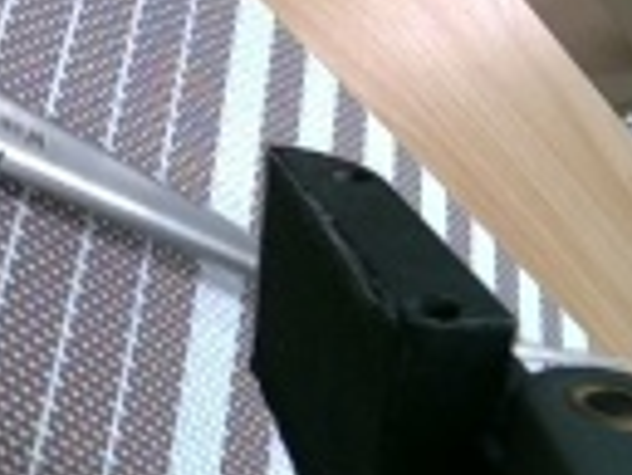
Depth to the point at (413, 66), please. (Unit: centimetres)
Approx. 28.0 cm.
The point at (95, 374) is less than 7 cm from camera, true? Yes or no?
No.
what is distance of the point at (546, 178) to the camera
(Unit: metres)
Approx. 0.333 m.
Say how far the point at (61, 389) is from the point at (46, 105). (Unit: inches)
Approx. 1.7 in.
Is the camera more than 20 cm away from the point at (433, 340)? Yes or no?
No.
